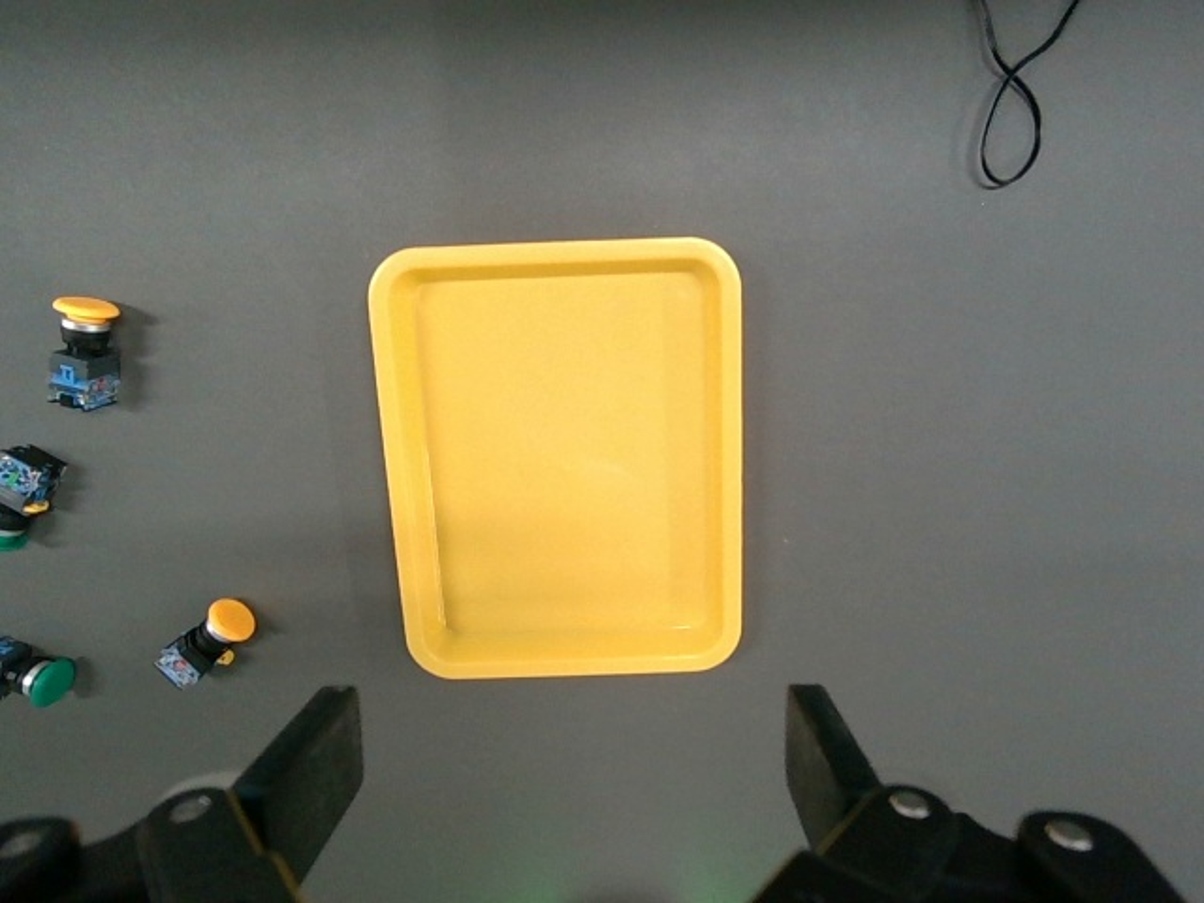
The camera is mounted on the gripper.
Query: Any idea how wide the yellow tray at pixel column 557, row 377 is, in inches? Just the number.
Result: 10.5
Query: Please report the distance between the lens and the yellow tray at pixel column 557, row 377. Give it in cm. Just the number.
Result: 55.8
